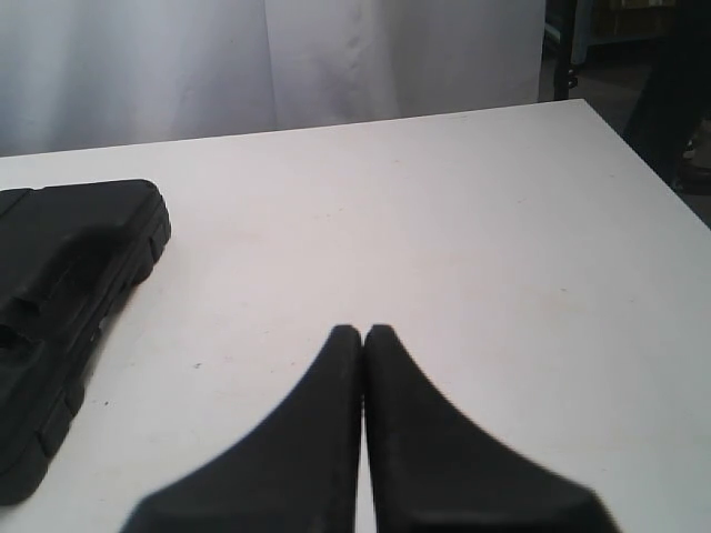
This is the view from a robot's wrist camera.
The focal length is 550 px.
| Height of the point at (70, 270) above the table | 4 cm |
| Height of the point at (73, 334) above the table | 4 cm |
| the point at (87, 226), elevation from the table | 5 cm |
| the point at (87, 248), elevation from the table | 4 cm |
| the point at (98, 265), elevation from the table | 3 cm |
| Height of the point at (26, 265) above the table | 6 cm |
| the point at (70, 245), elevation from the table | 5 cm |
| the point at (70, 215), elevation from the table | 6 cm |
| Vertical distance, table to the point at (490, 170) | 0 cm |
